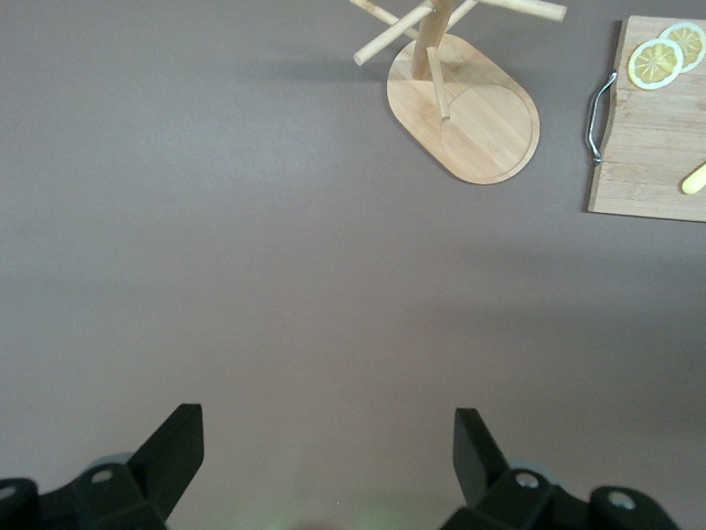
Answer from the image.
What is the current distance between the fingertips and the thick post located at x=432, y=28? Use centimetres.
around 36.4 cm
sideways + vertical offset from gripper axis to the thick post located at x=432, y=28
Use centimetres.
7.9 cm right, 26.0 cm up
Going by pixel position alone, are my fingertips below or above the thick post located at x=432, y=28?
below
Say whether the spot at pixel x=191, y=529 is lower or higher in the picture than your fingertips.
lower
